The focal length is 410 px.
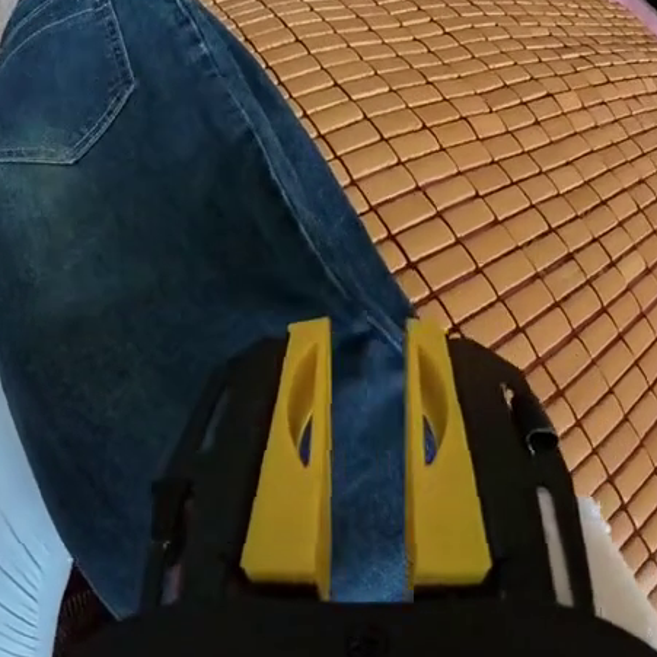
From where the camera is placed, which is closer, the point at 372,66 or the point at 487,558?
the point at 487,558

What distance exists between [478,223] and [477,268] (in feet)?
0.128

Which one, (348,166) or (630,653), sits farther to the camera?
(348,166)

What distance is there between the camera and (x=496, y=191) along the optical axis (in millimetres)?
307

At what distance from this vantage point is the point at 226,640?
0.150ft

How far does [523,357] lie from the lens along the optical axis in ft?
0.851

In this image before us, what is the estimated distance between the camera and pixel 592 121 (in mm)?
354

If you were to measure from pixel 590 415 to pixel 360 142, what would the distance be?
273 mm

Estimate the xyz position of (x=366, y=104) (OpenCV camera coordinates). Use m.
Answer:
(0.029, -0.193, 0.321)

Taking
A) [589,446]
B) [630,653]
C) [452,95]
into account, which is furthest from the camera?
[452,95]

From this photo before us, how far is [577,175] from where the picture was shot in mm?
324

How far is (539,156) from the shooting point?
328 mm

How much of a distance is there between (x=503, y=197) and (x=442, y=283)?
104 mm

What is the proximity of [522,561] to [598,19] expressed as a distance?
0.782m

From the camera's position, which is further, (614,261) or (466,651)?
(614,261)

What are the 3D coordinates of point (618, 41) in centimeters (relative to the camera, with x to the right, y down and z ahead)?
(43.5, -45.1, 43.6)

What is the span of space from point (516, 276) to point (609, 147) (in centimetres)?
23.1

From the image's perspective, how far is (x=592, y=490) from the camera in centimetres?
23.4

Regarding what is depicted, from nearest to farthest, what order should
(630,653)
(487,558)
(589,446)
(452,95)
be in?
(630,653) → (487,558) → (589,446) → (452,95)

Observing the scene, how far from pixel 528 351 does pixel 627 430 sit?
105 mm

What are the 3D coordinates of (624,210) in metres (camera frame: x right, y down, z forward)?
(0.281, -0.115, 0.317)

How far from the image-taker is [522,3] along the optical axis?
0.437 meters

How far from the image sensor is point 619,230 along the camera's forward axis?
308 mm
